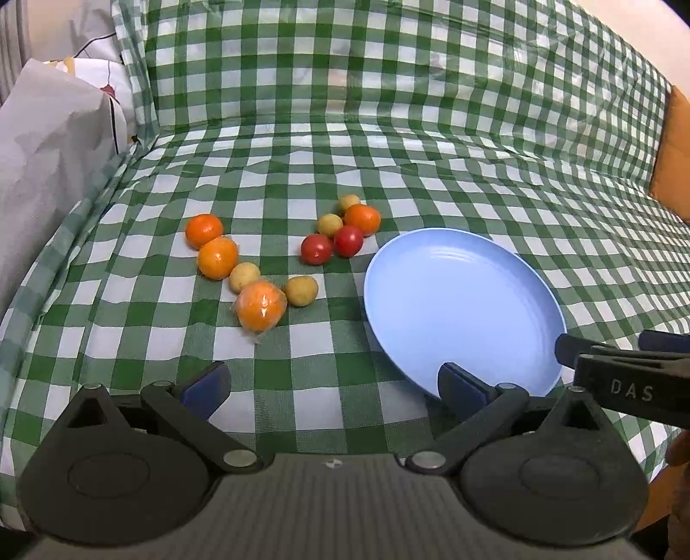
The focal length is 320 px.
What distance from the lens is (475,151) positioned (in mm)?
501

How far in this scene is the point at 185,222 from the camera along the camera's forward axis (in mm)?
324

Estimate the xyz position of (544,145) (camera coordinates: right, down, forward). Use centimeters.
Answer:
(47.5, -32.4, 56.7)

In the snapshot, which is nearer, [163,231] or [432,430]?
[432,430]

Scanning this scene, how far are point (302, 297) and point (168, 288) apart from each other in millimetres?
127

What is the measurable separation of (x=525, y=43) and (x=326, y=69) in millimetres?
427

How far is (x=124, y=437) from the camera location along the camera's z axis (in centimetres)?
5.7

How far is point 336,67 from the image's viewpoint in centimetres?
46.4

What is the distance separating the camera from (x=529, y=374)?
236mm

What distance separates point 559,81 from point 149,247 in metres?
0.830

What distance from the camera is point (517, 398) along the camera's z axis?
80 mm

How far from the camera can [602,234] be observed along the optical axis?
0.403m

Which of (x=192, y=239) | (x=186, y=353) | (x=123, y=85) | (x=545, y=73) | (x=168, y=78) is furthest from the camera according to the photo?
(x=545, y=73)

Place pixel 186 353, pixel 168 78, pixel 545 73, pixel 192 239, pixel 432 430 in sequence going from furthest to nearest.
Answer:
1. pixel 545 73
2. pixel 168 78
3. pixel 192 239
4. pixel 186 353
5. pixel 432 430

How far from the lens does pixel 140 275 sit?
27.1 centimetres

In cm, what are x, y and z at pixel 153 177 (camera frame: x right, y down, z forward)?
(-24.7, -14.8, 36.4)

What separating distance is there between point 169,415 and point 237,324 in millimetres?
189

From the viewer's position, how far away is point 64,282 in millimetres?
245

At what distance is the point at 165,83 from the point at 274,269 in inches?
16.82

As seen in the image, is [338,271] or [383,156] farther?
[383,156]

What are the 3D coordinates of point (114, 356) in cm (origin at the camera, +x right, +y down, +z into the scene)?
(-18.3, 5.7, 21.3)

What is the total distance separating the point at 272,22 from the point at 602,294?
2.127ft

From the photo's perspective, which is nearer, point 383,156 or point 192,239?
point 192,239
